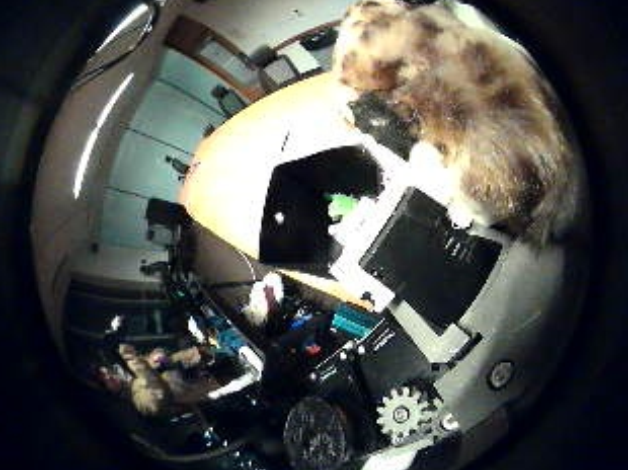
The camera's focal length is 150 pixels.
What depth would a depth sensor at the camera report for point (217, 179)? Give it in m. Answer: Approx. 1.24 m
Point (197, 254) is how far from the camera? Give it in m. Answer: Approx. 3.04 m
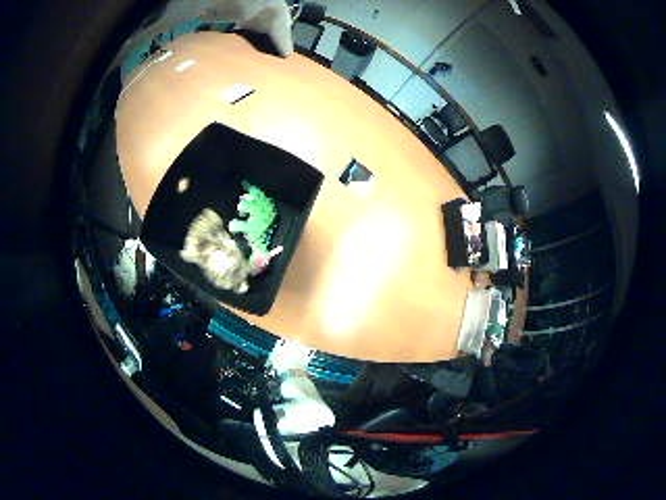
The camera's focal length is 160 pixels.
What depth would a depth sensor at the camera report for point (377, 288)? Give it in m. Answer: Approx. 0.58 m
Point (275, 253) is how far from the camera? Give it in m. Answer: Approx. 0.45 m
